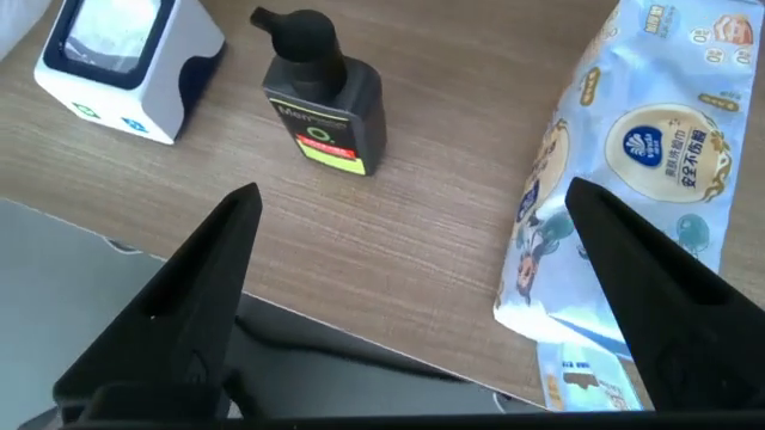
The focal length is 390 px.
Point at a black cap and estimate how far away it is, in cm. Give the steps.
Pixel: (301, 30)
Edge pixels: (283, 60), (334, 27)
Span in the image = √((334 - 283)² + (60 - 27)²) = 61 px
Actual span ≈ 3.1 cm
Distance from the camera = focal length × actual span / span in the image = 390 × 3.1 / 61 = 19.8 cm
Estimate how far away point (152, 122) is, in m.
0.304
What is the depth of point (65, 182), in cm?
32.9
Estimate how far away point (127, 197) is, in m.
0.322
